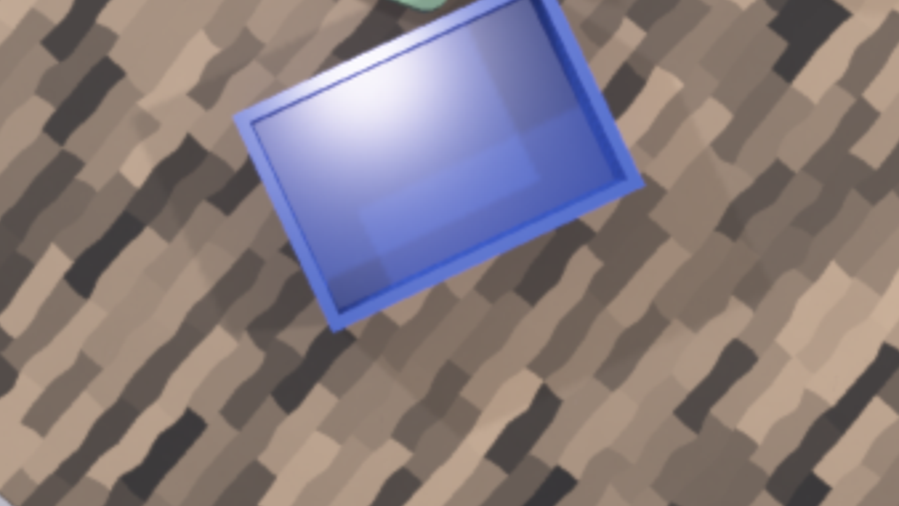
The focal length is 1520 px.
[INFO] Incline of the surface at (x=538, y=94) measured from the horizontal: 0 degrees
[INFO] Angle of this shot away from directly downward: 5 degrees
